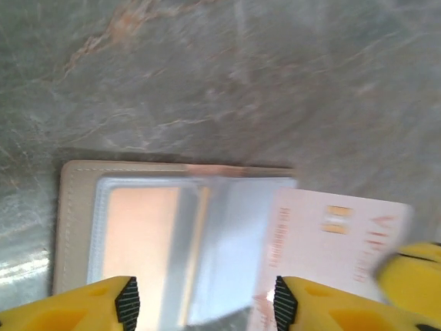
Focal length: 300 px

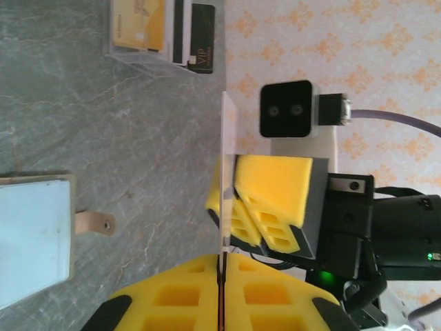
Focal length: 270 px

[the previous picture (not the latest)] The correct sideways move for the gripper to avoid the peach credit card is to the left.
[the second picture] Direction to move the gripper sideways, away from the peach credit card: right.
